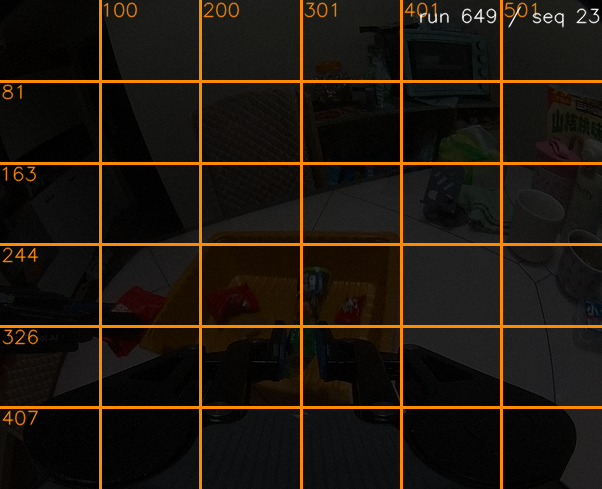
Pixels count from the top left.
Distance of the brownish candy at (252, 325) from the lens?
~0.336 m
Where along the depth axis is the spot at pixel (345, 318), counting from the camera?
~0.323 m
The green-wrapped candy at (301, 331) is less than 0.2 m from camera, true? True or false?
true
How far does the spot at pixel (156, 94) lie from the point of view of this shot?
~1.017 m
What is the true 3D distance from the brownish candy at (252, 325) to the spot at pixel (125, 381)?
~0.281 m
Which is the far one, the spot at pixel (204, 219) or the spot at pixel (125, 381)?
the spot at pixel (204, 219)
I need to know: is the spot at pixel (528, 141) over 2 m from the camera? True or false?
false
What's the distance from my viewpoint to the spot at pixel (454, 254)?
~0.376 m
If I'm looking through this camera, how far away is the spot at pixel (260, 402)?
~0.275 m
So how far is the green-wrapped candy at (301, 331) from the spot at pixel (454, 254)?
~0.336 m
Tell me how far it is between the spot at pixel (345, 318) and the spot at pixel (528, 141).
~1.196 m
